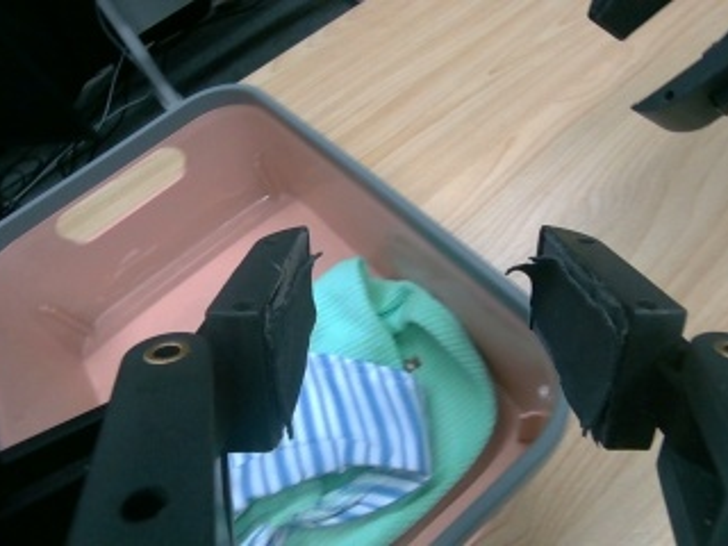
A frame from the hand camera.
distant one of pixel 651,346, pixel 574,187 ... pixel 574,187
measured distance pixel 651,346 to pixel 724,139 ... 29.3 cm
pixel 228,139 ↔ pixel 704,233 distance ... 28.4 cm
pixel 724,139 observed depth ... 28.7 cm
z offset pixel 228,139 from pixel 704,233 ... 5.7 cm
